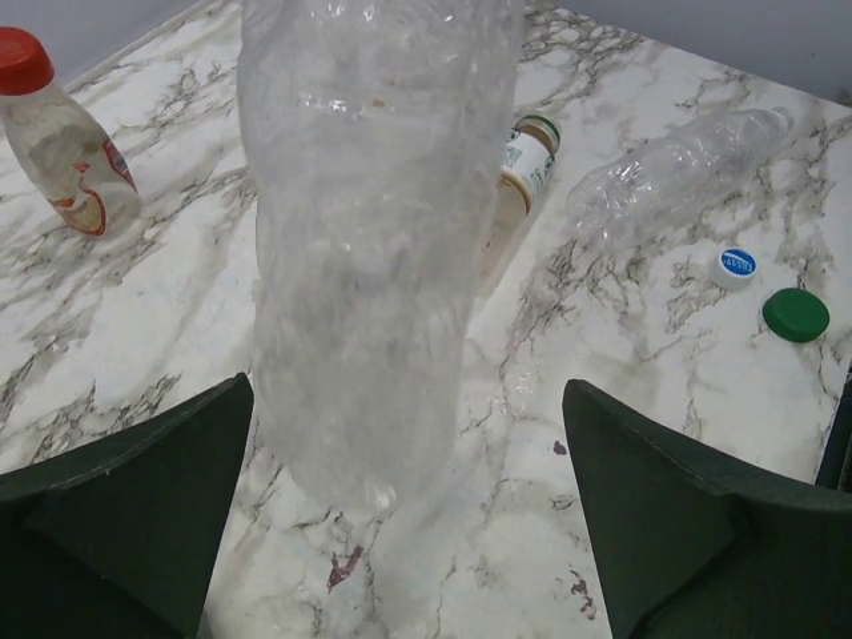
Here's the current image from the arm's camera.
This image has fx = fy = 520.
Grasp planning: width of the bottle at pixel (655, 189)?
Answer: The breadth of the bottle at pixel (655, 189) is about 6.5 centimetres.
